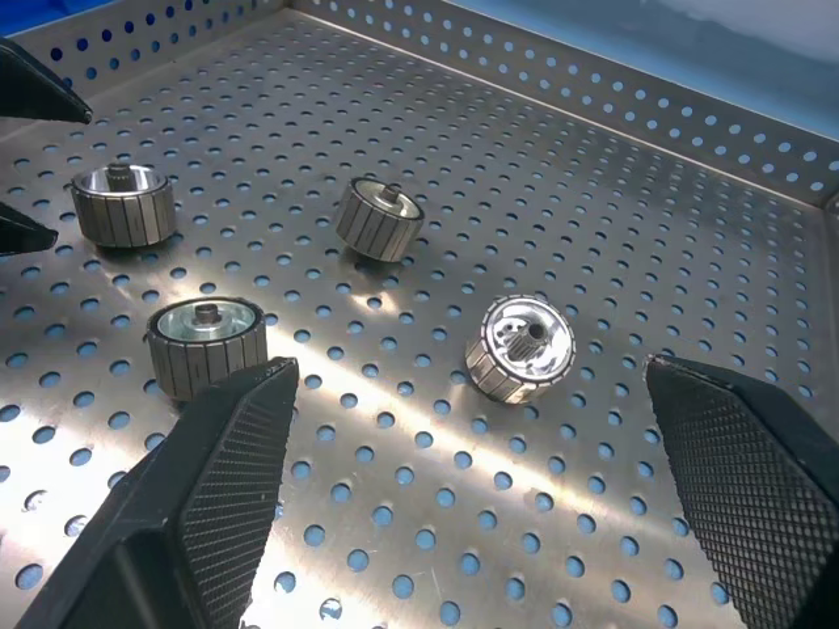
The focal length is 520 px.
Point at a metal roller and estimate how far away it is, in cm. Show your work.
Pixel: (202, 340)
Opposite edges: (152, 359), (264, 331)
Apparent size = sqrt((264 - 152)**2 + (359 - 331)**2) = 115 px
Actual size ~ 3.7 cm
Distance = focal length * actual size / apparent size = 520 * 3.7 / 115 = 16.7 cm
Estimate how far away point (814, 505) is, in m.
0.061
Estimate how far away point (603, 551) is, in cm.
17.6
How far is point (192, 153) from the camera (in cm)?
27.6
